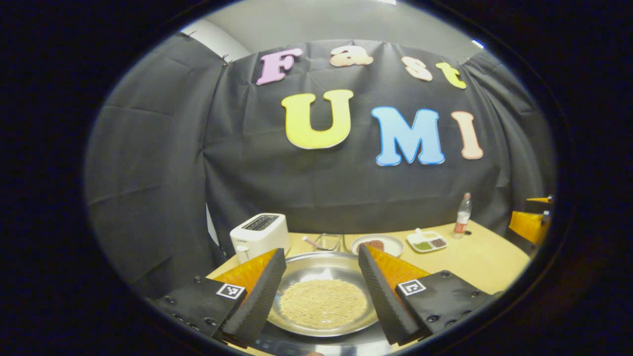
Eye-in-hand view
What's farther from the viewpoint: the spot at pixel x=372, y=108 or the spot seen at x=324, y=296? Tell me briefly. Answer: the spot at pixel x=372, y=108
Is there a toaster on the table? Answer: Yes, a white one.
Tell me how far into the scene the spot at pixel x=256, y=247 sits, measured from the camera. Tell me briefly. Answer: About 39.8 centimetres from the camera.
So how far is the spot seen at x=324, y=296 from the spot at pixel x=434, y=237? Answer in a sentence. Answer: They're about 54.3 centimetres apart.
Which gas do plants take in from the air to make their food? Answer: Carbon dioxide
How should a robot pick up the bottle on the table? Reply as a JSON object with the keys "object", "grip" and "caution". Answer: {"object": "bottle", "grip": "close the fingers around the middle of the body and keep it upright", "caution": "squeeze gently and avoid tipping it over"}
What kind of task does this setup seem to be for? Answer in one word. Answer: Cooking
